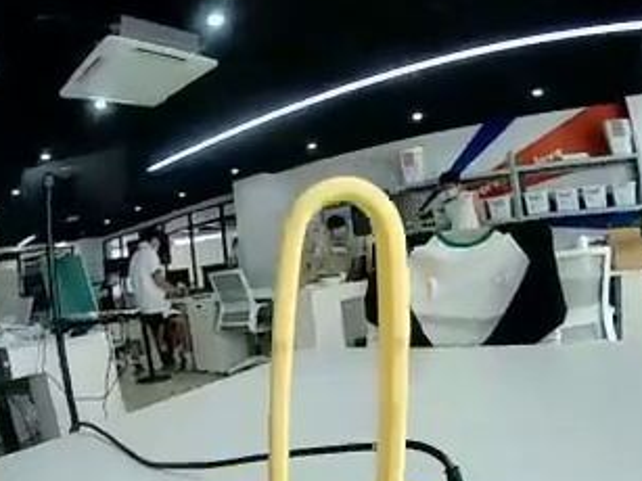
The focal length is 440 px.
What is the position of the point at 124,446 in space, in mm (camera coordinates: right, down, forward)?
(-243, 242, 453)

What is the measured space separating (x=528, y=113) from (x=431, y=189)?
1.47m

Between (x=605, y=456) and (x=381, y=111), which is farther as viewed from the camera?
(x=381, y=111)

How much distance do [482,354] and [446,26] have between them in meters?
3.40

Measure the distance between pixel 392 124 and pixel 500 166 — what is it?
145.7 centimetres

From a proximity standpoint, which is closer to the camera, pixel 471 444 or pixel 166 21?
pixel 471 444

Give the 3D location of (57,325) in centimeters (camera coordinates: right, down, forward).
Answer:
(-106.9, 30.9, 152.9)

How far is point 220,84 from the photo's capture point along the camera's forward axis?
400.3 cm

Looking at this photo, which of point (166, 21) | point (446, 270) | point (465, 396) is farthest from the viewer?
point (166, 21)

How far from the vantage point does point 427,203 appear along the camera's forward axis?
5016 mm

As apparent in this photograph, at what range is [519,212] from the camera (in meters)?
4.34

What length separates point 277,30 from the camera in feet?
10.73

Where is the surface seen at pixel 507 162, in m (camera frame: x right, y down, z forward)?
(2.066, -0.927, 4.589)

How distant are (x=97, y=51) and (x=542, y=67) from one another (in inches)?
162.43

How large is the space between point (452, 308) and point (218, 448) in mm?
649

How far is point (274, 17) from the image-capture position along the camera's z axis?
3.10 meters

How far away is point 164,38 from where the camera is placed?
2.69 m

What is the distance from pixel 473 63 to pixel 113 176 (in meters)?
3.67

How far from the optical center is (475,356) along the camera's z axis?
0.76 meters

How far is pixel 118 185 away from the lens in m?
1.72

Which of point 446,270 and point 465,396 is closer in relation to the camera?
point 465,396

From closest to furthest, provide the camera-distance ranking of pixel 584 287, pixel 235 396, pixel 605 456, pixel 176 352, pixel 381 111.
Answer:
1. pixel 605 456
2. pixel 235 396
3. pixel 584 287
4. pixel 176 352
5. pixel 381 111

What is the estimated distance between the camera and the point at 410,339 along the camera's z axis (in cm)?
96.4
